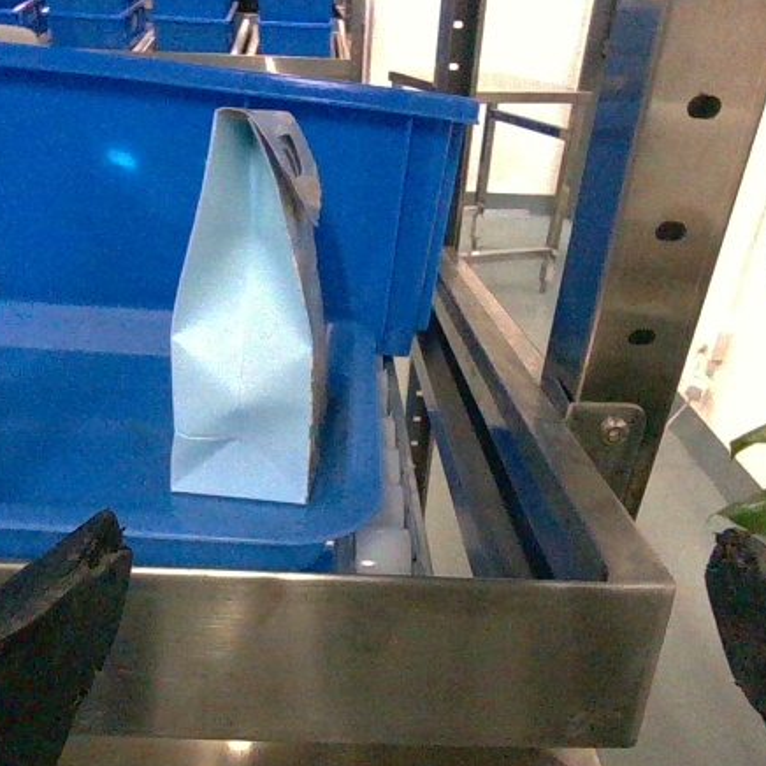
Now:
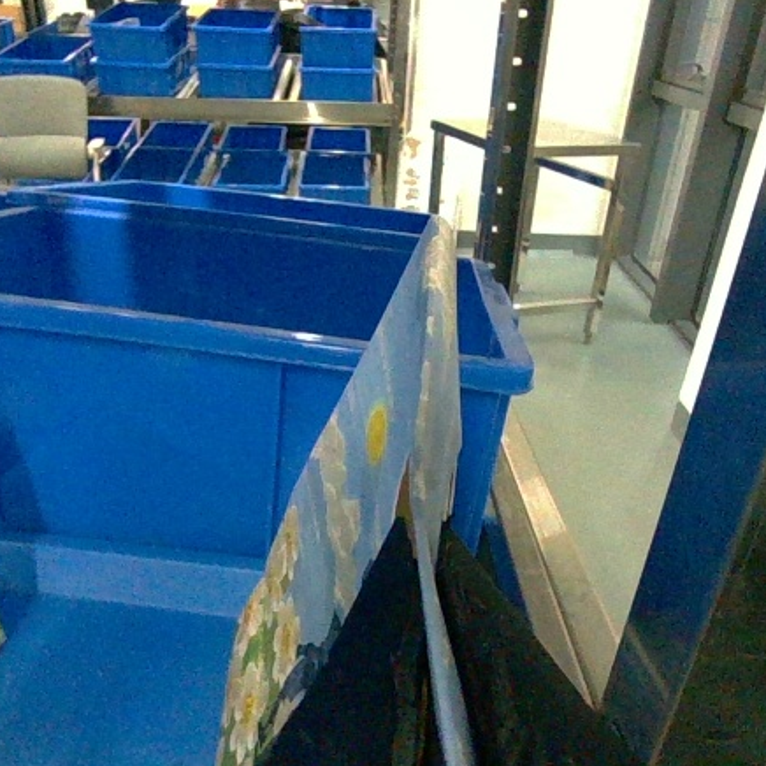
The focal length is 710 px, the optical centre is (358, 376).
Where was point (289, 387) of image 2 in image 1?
hidden
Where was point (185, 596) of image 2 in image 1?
[131, 341]
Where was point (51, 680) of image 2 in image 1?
out of view
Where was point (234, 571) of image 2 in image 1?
hidden
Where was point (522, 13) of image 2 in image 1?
out of view
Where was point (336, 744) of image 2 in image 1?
on the gripper
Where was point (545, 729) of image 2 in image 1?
on the gripper
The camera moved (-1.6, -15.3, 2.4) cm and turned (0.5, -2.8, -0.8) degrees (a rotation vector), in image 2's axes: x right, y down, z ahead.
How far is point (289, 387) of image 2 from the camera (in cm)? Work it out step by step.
Match in image 1: hidden, so can't triangulate
Estimated depth ≈ 39.5 cm
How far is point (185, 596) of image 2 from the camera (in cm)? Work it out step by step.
Match in image 1: (131, 341)
Lens distortion: small
Corrected for the turn = (131, 341) rotated by (-0.5, 2.8, 0.8) degrees = (169, 345)
Shift in y = 345 − 596 = -251 px
Pixels from centre = 345 − 376 = -31 px
Depth = (focal length × move down − pixels from centre × move ahead) ÷ shift = (710 × (-15.3) − (-31) × 2.4) ÷ (-251) = (-10863 − (-74.4)) ÷ (-251) = -10788.6 ÷ (-251) = 43.0 cm
